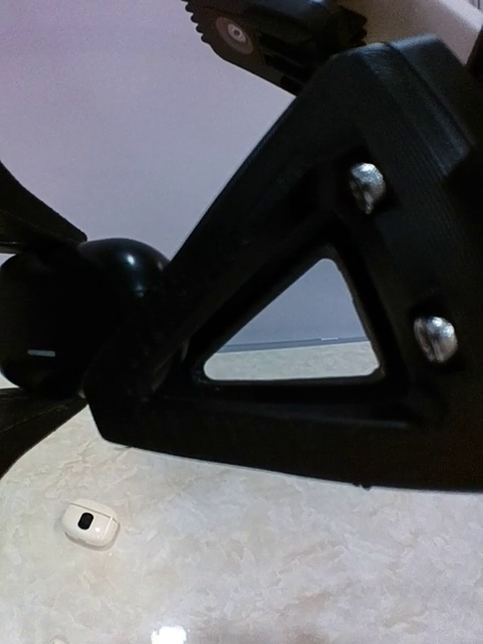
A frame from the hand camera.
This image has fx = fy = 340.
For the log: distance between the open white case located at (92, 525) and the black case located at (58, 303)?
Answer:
28.6 cm.
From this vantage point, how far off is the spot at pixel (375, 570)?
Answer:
26.4 cm.
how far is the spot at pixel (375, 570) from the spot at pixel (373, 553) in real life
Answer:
2.0 cm.
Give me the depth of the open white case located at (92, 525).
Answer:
25.5 cm.
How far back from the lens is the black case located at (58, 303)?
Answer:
7.1 cm.
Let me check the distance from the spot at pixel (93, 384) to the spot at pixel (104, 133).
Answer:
47.9 cm.
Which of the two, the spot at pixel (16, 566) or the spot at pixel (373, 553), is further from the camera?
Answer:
The spot at pixel (373, 553).
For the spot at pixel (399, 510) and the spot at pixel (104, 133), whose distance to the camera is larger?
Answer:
The spot at pixel (104, 133).
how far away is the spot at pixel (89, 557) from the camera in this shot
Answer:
24.2 cm.
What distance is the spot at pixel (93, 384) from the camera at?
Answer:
6.2 cm.
